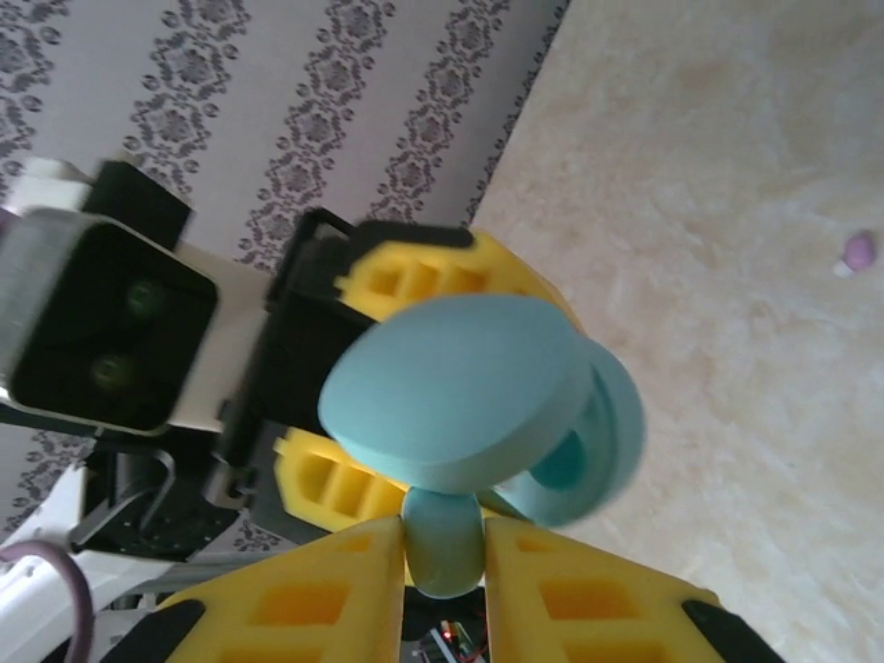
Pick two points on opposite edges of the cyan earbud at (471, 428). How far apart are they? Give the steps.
Physical size ≈ 4.5 cm
Edge pixels: (389, 477), (606, 351)
Apparent size = √((606 - 389)² + (477 - 351)²) = 251 px
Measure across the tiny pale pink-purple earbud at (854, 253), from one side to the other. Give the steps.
Physical size ≈ 2.1 cm
Edge pixels: (848, 241), (862, 270)
Apparent size = √((862 - 848)² + (270 - 241)²) = 32 px
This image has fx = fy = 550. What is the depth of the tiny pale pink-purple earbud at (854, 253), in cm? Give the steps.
Distance from the camera = focal length × physical size / apparent size = 550 × 2.1 / 32 = 36.1 cm
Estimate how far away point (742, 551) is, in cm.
36.8
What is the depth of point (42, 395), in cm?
10.7
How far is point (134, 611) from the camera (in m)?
0.615
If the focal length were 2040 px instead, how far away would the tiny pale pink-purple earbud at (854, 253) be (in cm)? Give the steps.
Distance from the camera = focal length × physical size / apparent size = 2040 × 2.1 / 32 = 133.9 cm
